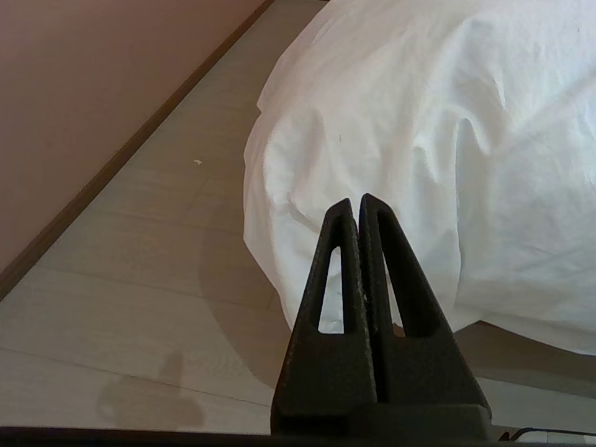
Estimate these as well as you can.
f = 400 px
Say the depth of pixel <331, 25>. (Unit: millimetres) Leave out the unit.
472
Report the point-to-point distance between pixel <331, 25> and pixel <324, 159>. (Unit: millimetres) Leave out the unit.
207
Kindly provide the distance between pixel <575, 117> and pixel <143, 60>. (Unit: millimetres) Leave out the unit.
1203
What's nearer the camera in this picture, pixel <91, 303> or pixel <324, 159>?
pixel <324, 159>
